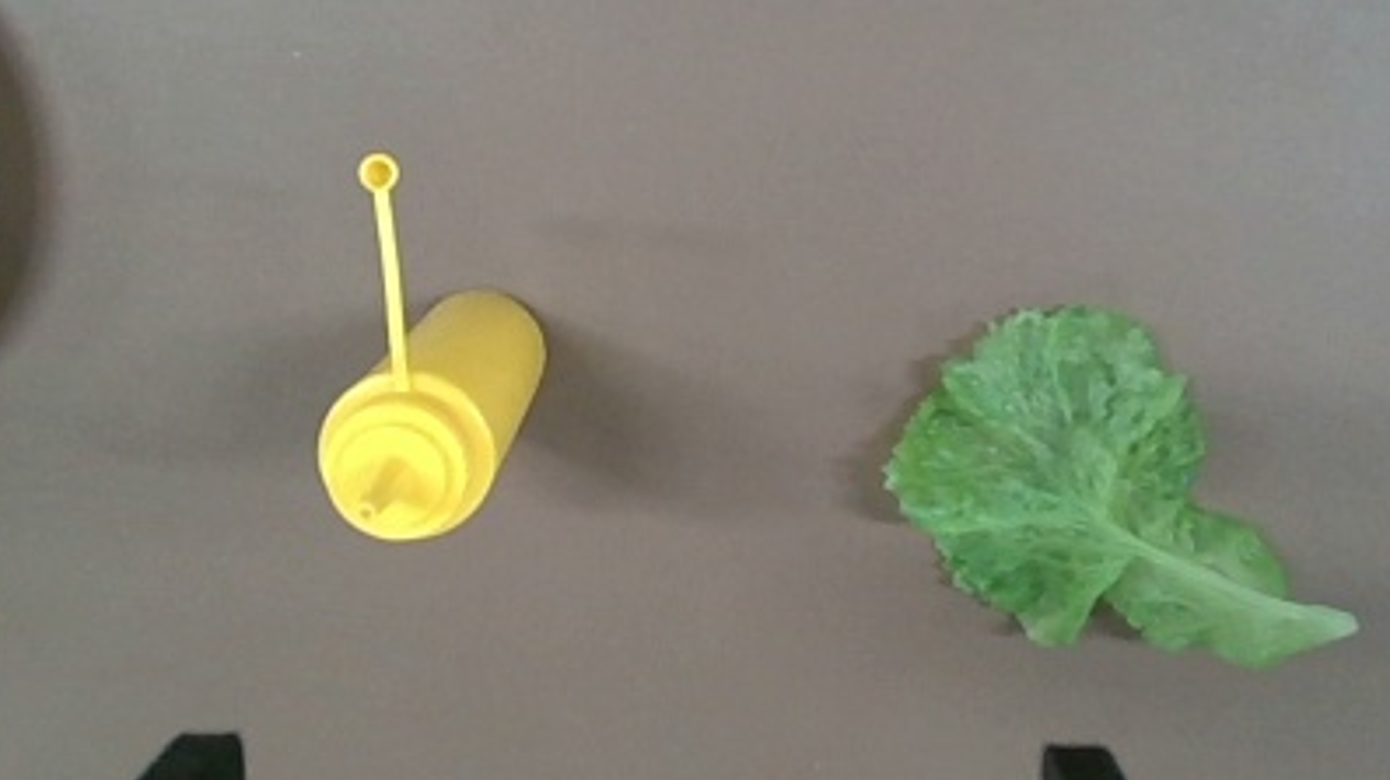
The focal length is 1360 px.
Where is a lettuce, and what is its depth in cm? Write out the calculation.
Pixel: (1052, 459)
Endpoints: (974, 348), (1185, 645)
Size in the image = √((1185 - 974)² + (645 - 348)²) = 364 px
True size ≈ 13.4 cm
Distance = focal length · true size / size in the image = 1360 · 13.4 / 364 = 50.1 cm
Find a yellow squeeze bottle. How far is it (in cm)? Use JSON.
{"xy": [411, 449], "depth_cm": 35.0}
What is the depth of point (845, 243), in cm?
49.5
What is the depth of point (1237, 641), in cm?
48.3
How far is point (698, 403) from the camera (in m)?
0.505
